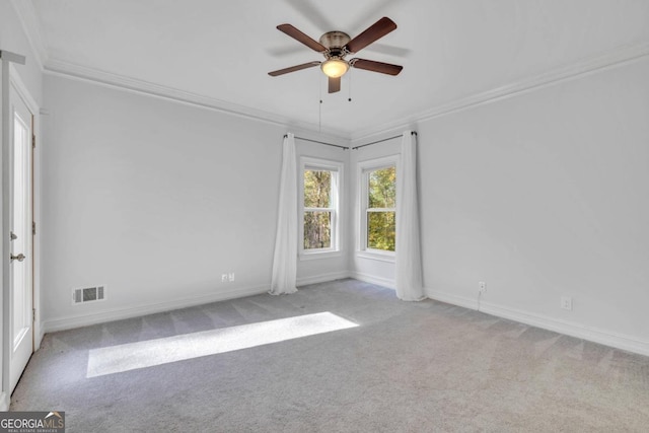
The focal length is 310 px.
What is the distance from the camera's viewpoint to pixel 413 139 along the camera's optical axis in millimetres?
4371

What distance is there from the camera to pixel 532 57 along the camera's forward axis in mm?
2812

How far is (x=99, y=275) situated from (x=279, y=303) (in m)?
2.02

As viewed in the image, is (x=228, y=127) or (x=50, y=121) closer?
(x=50, y=121)

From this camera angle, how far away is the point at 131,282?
3.42m

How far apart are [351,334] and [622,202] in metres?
2.74

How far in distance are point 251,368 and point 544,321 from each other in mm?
2974

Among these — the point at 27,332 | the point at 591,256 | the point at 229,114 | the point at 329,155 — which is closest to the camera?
the point at 27,332

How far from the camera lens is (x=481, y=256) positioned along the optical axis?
147 inches

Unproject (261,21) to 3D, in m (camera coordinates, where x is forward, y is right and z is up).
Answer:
(2.35, -0.49, 1.50)

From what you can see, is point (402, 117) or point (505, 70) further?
point (402, 117)

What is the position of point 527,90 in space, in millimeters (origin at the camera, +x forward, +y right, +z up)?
(3289, 2189, 1354)

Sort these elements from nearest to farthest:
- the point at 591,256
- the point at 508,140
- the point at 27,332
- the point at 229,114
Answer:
the point at 27,332, the point at 591,256, the point at 508,140, the point at 229,114

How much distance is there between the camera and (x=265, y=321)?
3363 millimetres

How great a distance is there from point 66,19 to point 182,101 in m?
1.41

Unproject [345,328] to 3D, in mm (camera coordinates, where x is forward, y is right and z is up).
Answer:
(3201, 218, -1169)

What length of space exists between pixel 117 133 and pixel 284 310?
2743mm

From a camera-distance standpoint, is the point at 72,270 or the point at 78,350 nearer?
the point at 78,350

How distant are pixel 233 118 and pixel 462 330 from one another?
3.82 meters

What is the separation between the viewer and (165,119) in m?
3.64

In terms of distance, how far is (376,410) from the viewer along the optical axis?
187 cm

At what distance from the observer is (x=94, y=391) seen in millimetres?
2033

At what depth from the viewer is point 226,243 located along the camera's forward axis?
414 cm
